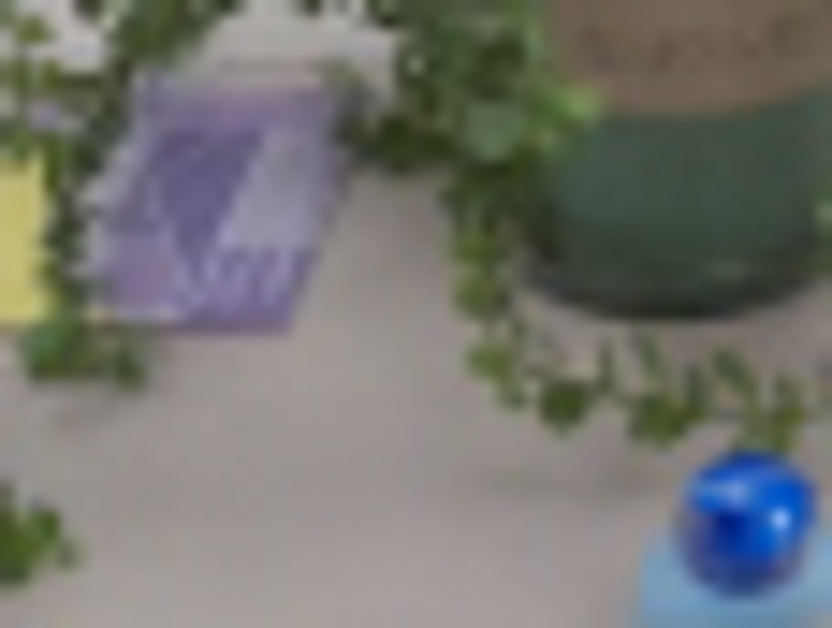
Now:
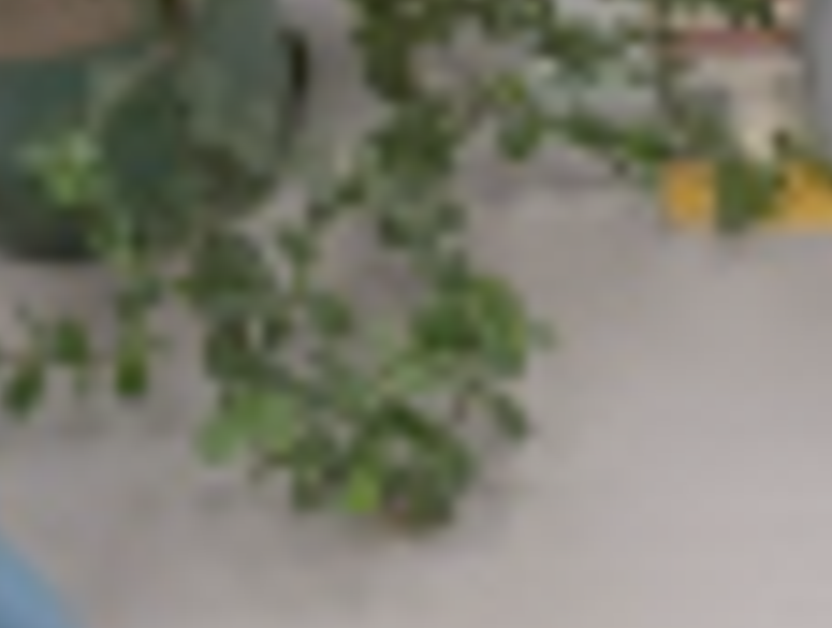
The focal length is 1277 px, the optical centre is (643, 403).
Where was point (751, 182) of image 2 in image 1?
out of view
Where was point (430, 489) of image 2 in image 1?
out of view
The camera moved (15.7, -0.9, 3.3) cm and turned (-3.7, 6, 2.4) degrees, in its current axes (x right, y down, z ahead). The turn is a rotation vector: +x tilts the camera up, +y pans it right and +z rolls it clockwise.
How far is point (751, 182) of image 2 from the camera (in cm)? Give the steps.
Match in image 1: out of view, so can't triangulate
Depth by eye: about 42.1 cm
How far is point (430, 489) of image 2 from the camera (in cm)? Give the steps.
Match in image 1: out of view, so can't triangulate
Depth by eye: about 34.1 cm
